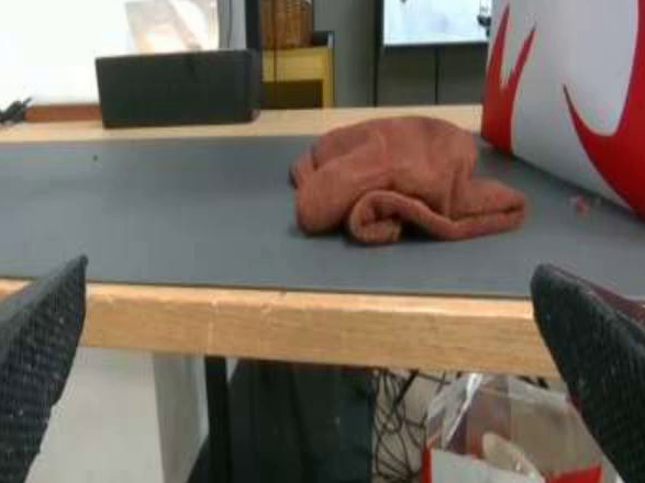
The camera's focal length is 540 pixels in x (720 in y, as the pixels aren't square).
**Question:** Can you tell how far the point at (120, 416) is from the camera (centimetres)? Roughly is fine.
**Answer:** 111cm

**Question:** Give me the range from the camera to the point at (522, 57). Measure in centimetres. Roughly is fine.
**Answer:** 51cm

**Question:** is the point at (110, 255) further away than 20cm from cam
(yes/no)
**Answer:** yes

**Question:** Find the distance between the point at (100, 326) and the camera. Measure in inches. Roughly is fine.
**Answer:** 12in

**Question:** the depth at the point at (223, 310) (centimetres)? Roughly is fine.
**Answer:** 30cm

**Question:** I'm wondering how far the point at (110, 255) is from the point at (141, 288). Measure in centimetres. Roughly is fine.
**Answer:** 5cm

